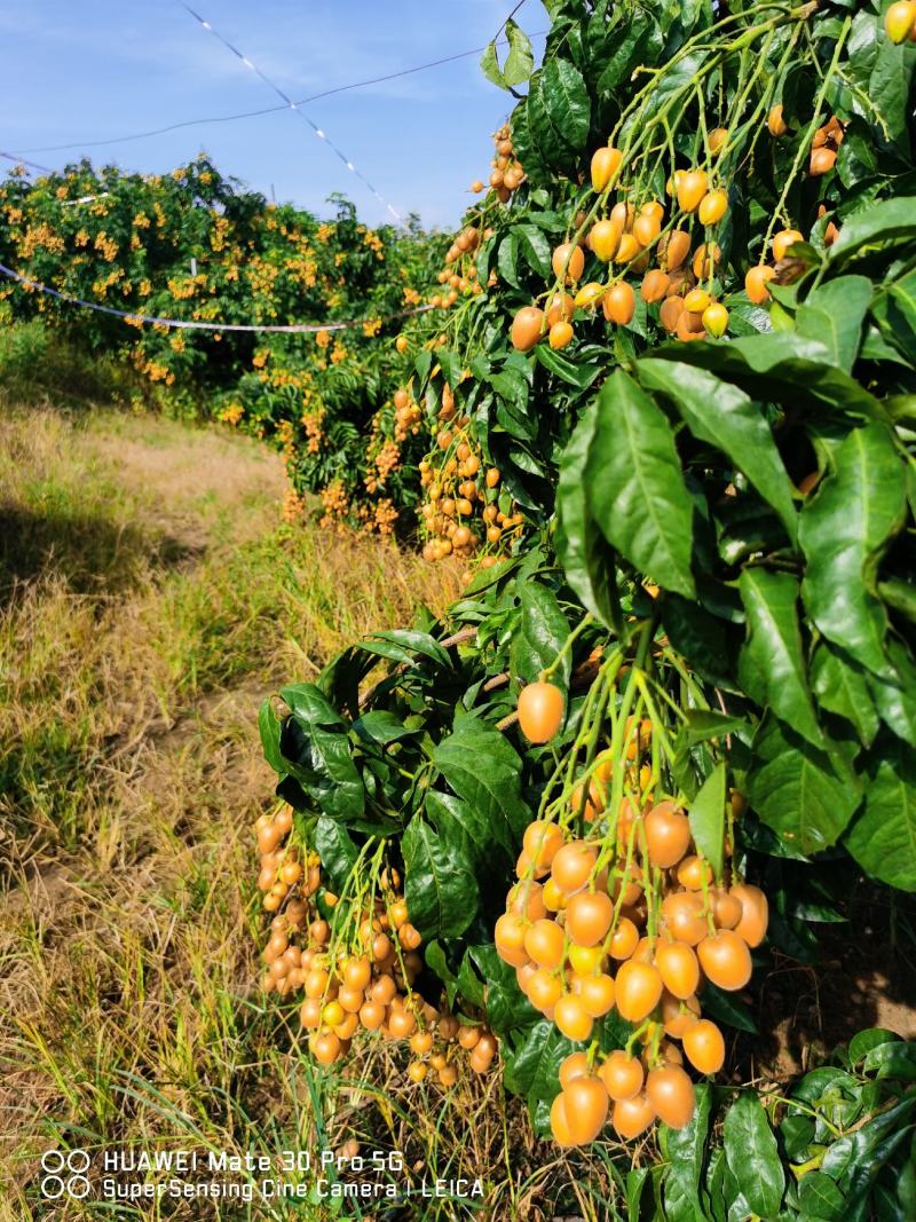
What is the true length of the hanging fruit cluster at (623, 935), not its size in pixels?
approx. 0.215 m
I'd like to know the width of the hanging fruit cluster at (623, 935).
approx. 0.129 m
Quick one: the hanging fruit cluster at (623, 935) or the green leaf at (853, 542), which is farther out from the camera?
the hanging fruit cluster
Please estimate how far the green leaf at (853, 542) lies from the hanging fruit cluster at (623, 935).
approx. 0.211 m
